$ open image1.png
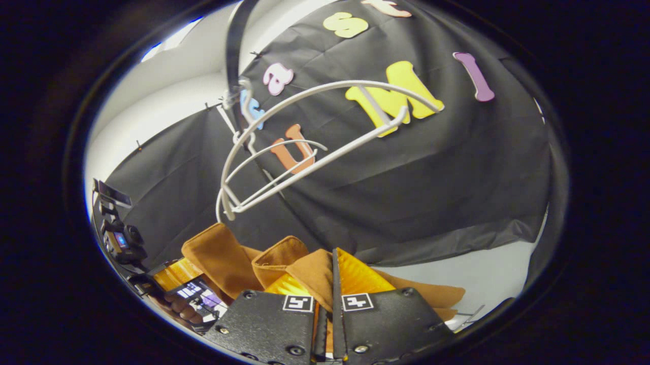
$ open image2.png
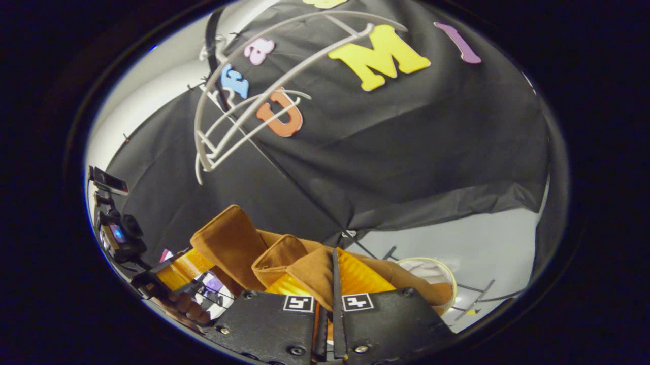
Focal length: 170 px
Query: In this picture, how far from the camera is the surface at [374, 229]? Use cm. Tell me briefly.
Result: Around 127.9 cm.
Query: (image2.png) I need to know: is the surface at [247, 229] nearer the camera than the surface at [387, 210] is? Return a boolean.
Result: True
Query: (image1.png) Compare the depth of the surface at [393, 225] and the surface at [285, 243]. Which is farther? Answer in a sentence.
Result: That would be the surface at [393, 225].
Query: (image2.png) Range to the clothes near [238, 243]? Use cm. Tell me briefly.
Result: Roughly 13.4 cm from the viewpoint.
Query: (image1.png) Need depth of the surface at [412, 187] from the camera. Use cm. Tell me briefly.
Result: Roughly 72.9 cm.
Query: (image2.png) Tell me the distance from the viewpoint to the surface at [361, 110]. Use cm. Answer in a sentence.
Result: It's about 65.4 cm away.
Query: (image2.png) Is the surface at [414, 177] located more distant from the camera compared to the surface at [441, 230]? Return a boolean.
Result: False
